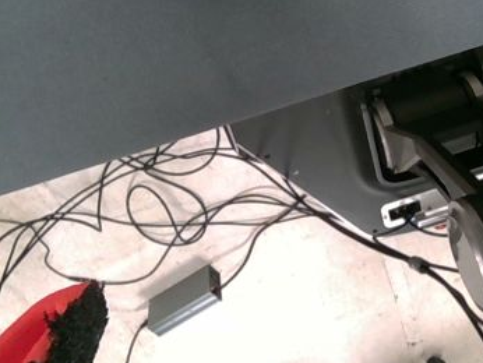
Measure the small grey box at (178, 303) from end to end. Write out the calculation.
Real span ≈ 23.2 cm
Edge pixels: (148, 321), (220, 278)
Span in the image = √((220 - 148)² + (321 - 278)²) = 84 px
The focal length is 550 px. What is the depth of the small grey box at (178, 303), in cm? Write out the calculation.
Distance = focal length · real span / span in the image = 550 · 23.2 / 84 = 151.9 cm
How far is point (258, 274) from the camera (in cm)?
149.1
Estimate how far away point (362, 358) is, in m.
1.796
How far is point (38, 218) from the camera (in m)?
1.272
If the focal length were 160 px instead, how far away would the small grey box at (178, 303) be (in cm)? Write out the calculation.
Distance = focal length · real span / span in the image = 160 · 23.2 / 84 = 44.2 cm
